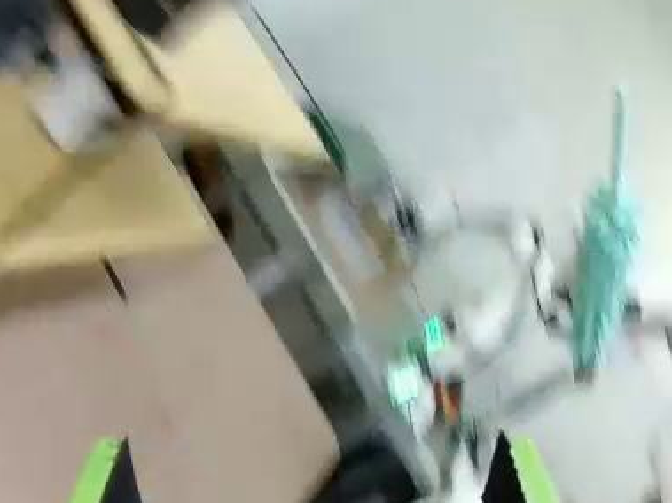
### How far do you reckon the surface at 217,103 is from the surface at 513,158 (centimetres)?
The distance is about 345.7 centimetres.

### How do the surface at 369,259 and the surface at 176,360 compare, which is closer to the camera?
It looks like the surface at 176,360 is nearer.

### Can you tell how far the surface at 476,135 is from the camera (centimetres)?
Looks like 378.0 centimetres.

